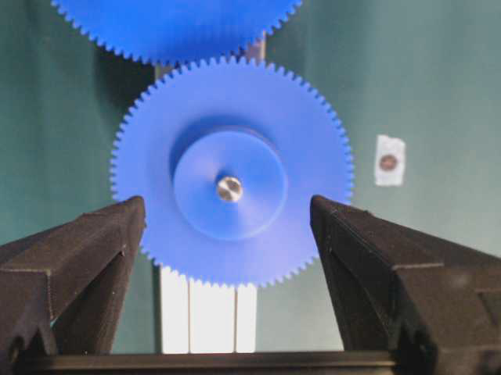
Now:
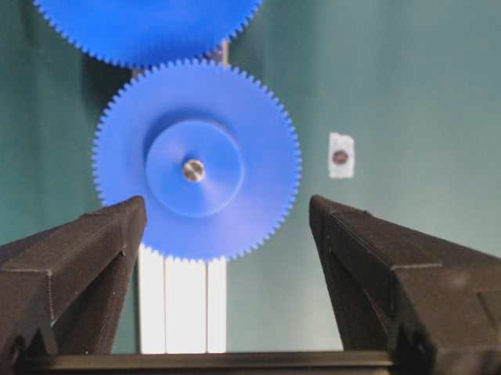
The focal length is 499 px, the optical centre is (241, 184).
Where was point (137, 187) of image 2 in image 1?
[162, 205]
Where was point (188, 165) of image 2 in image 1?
[223, 183]
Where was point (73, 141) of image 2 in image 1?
[87, 143]
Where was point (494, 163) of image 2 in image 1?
out of view
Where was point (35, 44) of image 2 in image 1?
[42, 33]
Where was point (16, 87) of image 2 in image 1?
[21, 82]
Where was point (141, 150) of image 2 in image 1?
[167, 163]
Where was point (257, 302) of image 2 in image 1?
[290, 320]
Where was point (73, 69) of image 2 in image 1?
[86, 62]
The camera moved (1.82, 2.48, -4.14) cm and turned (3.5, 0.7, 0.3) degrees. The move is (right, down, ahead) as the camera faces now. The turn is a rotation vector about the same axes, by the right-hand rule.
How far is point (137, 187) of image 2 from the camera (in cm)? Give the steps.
In image 1: (162, 205)
Lens distortion: small
Without the rotation = (162, 205) rotated by (-3.5, -0.7, -0.3) degrees = (156, 236)
Parallax in y = 236 - 187 = 49 px
Pixels from centre = 236 - 184 = 52 px
Depth = (focal length × move down - pixels from centre × move ahead) / parallax = (499 × 2.48 - 52 × (-4.14)) / 49 = (1237.52 - (-215.28)) / 49 = 1452.8 / 49 = 29.6 cm
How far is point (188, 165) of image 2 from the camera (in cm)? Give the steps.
In image 1: (223, 183)
Lens distortion: small
Without the rotation = (223, 183) rotated by (-3.5, -0.7, -0.3) degrees = (217, 214)
Parallax in y = 214 - 165 = 49 px
Pixels from centre = 214 - 184 = 30 px
Depth = (focal length × move down - pixels from centre × move ahead) / parallax = (499 × 2.48 - 30 × (-4.14)) / 49 = (1237.52 - (-124.2)) / 49 = 1361.72 / 49 = 27.8 cm
